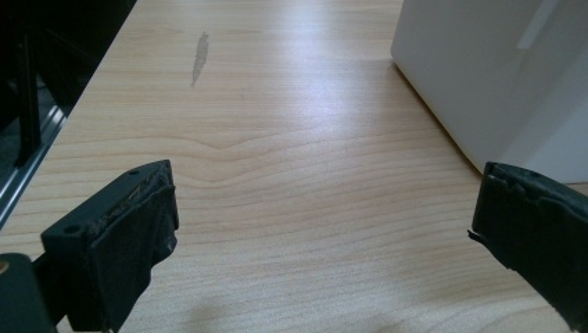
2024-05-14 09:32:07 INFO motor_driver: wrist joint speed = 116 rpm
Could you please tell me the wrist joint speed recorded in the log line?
116 rpm
Could you estimate how far pixel (81, 65) is from the camera?
about 92.3 centimeters
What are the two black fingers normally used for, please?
Gripping and holding objects.
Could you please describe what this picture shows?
The picture shows a light wood-grain surface with two black gripper fingers at the lower corners and a pale, flat-sided object at the upper right.
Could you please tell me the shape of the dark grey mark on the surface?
It is a thin, elongated, irregular streak.
